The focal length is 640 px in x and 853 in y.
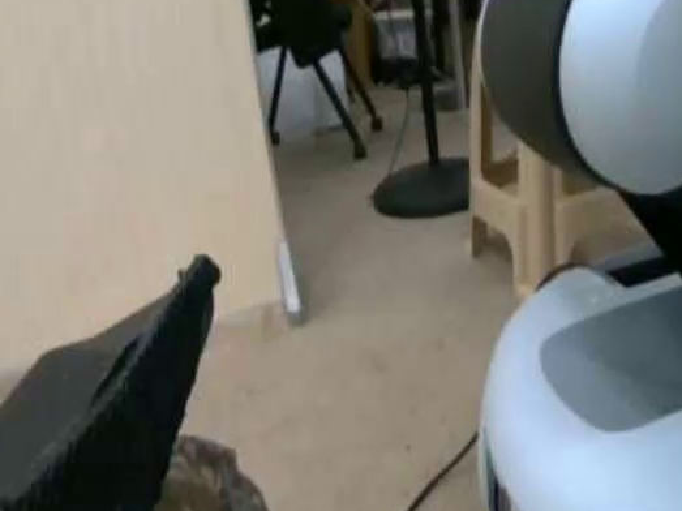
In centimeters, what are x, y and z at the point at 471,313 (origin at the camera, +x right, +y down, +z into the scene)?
(26.9, 8.8, 126.7)

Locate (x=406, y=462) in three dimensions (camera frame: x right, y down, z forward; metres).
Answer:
(0.099, 0.231, 0.928)

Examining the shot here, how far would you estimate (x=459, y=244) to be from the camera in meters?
1.586

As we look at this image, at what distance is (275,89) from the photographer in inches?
118.32

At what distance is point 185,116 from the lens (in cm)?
140.9

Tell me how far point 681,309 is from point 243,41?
1.015 meters

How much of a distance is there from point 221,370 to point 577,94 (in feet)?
3.260

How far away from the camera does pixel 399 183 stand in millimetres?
2012

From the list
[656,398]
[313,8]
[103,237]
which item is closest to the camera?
[656,398]

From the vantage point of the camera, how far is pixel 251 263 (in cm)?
147.9

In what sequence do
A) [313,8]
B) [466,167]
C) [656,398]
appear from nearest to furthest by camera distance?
[656,398]
[466,167]
[313,8]

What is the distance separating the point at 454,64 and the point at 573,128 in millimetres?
3168

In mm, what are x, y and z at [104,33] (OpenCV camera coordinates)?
(-459, -329, 1362)

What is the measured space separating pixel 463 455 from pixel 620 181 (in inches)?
22.18

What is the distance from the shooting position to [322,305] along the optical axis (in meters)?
1.450

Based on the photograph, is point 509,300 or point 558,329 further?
point 509,300

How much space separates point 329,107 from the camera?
3.062 metres

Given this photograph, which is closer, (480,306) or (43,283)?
(480,306)

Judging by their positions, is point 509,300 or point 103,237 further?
point 103,237

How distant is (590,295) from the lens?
2.231 feet

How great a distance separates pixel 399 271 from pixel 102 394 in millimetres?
1436

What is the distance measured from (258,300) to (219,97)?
346mm

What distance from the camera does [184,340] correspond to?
11.2 cm
